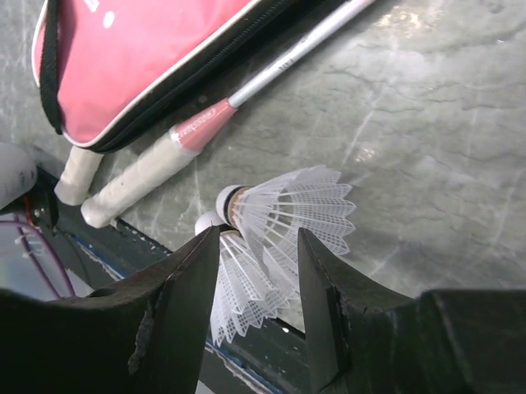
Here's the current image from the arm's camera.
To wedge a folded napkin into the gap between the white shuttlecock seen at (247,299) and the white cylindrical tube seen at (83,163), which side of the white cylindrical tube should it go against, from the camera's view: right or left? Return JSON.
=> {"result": "right"}
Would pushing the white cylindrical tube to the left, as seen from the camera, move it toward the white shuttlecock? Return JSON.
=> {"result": "no"}
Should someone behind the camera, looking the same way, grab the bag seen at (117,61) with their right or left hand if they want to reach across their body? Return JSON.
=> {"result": "right"}
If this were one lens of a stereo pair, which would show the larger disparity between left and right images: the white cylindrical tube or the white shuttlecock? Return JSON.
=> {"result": "the white shuttlecock"}
